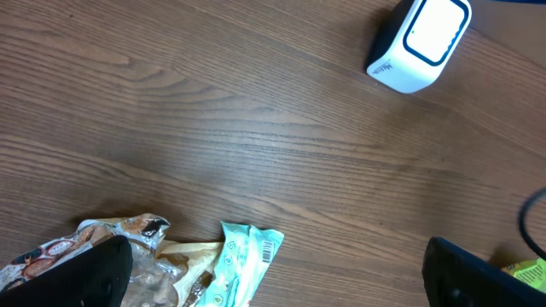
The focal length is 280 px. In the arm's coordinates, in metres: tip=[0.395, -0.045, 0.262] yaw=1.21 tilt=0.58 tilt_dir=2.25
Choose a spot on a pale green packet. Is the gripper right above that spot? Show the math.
Pale green packet: pixel (252, 244)
Going straight down, the gripper lands at: (207, 187)
Offset right in the picture ≈ 0.049 m
Offset up in the picture ≈ -0.065 m
Picture right, in the arm's axes = (cos(yaw), sin(yaw)) = (cos(1.21), sin(1.21)) = (0.353, 0.936)
Picture up, in the arm's axes = (-sin(yaw), cos(yaw)) = (-0.936, 0.353)
Move = offset right × picture right + offset up × picture up = 0.049 × (0.353, 0.936) + (-0.065) × (-0.936, 0.353) = (0.078, 0.023) m
Target = tip + move = (0.395, -0.045) + (0.078, 0.023) = (0.473, -0.022) m
Length of the move = √(0.078² + 0.023²) = 0.081 m
Lined up (within 0.02 m)? 0.081 ≥ 0.02, so no
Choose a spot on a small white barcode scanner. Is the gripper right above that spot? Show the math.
Small white barcode scanner: pixel (421, 31)
Going straight down, the gripper lands at: (207, 187)
Offset right in the picture ≈ 0.266 m
Offset up in the picture ≈ 0.208 m
Picture right, in the arm's axes = (cos(yaw), sin(yaw)) = (cos(1.21), sin(1.21)) = (0.353, 0.936)
Picture up, in the arm's axes = (-sin(yaw), cos(yaw)) = (-0.936, 0.353)
Move = offset right × picture right + offset up × picture up = 0.266 × (0.353, 0.936) + 0.208 × (-0.936, 0.353) = (-0.101, 0.322) m
Target = tip + move = (0.395, -0.045) + (-0.101, 0.322) = (0.294, 0.277) m
Length of the move = √((-0.101)² + 0.322²) = 0.337 m
Lined up (within 0.02 m)? 0.337 ≥ 0.02, so no
